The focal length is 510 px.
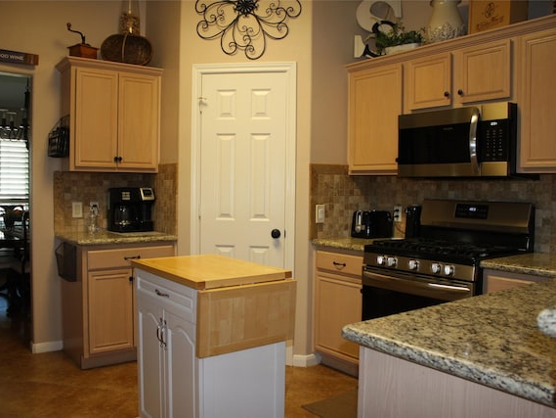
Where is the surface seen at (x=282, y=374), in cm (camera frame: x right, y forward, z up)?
(2, 222, -71)

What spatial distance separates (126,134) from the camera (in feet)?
13.0

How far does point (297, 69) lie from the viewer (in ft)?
12.3

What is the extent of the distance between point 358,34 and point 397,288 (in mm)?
1975

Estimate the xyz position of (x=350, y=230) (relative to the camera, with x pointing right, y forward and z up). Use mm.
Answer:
(555, 3957, -165)

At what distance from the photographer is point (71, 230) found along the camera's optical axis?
160 inches

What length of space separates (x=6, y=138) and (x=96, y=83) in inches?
171

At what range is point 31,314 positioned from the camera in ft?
13.0

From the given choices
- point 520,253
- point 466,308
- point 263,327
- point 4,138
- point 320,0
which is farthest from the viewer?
point 4,138

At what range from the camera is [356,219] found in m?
3.89

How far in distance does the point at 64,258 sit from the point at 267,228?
155 centimetres

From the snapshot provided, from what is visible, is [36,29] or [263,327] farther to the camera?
[36,29]

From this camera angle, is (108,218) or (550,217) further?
(108,218)

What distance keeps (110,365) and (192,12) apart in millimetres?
2674

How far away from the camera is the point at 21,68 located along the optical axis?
3833mm

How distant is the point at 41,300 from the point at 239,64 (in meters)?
2.37

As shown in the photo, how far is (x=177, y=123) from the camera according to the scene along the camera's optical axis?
154 inches

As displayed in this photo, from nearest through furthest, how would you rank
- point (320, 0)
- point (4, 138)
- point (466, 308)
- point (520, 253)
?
point (466, 308)
point (520, 253)
point (320, 0)
point (4, 138)

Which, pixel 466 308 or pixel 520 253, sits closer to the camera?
pixel 466 308

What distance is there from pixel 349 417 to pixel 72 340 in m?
2.10

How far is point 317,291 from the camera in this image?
3.74 meters

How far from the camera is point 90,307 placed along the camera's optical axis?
11.7ft

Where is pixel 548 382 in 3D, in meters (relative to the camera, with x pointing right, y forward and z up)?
(0.49, 0.93, -0.31)
